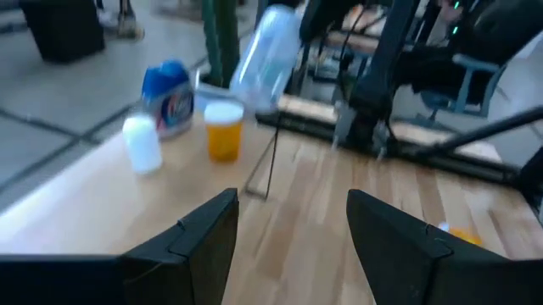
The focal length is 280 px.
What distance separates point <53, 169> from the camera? 1.6 metres.
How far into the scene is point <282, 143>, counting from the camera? 0.6 metres.
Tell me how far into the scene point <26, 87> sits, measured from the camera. 2.3 metres.
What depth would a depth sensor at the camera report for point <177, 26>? 4.0 metres.
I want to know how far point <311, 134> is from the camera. 0.7 metres.
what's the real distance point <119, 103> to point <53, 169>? 0.8 metres.
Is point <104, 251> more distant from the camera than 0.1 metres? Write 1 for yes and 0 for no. 1
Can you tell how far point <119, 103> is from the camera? 2.2 metres.
